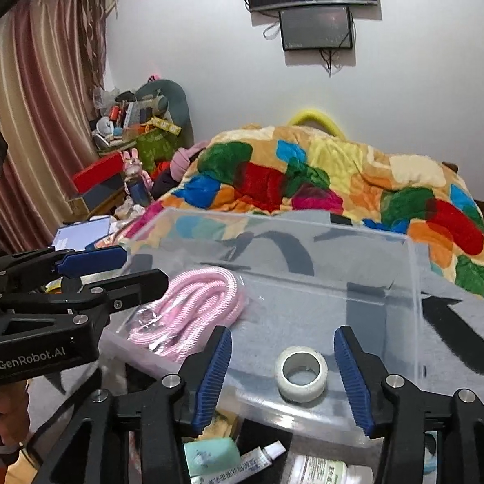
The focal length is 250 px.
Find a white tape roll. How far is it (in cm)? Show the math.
Location: (296, 358)
Edges: (275, 372), (327, 377)
Size in the image = sqrt((327 - 275)^2 + (377 - 372)^2) = 52 px
True size ≈ 3.6 cm
Distance from the camera = focal length * true size / size in the image = 250 * 3.6 / 52 = 17.3 cm
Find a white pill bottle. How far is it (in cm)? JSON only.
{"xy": [318, 479], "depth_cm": 10.6}
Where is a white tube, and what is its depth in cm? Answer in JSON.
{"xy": [255, 461], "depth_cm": 12.8}
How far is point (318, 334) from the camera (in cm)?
21.8
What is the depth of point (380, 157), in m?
0.676
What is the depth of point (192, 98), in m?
1.412
